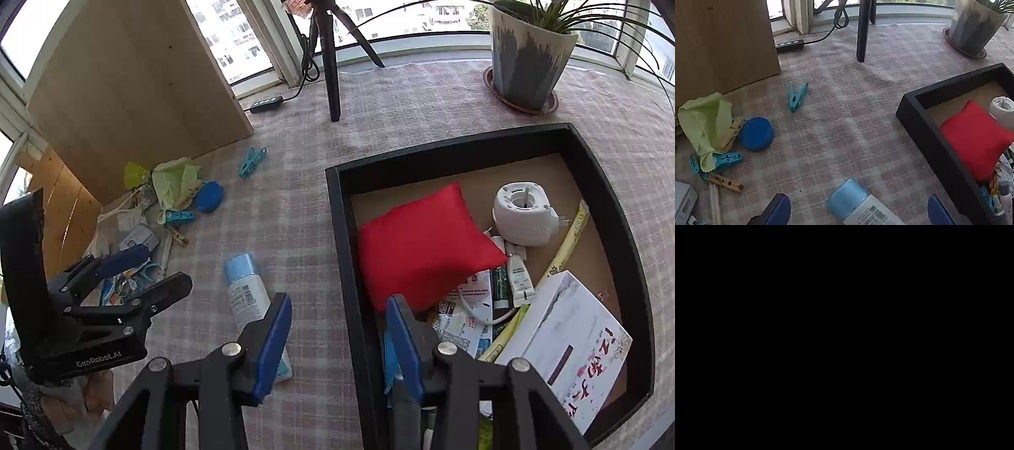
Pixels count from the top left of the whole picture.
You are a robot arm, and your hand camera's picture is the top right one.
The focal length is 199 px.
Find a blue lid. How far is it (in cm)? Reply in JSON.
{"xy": [755, 134], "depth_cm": 24.1}
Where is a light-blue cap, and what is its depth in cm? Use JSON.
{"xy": [848, 198], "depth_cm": 20.9}
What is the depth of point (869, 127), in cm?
28.2
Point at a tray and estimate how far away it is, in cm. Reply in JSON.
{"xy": [927, 128], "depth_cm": 24.2}
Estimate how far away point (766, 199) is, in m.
0.214
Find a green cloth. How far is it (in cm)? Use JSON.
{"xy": [702, 122], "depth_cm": 21.2}
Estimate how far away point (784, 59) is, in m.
0.324
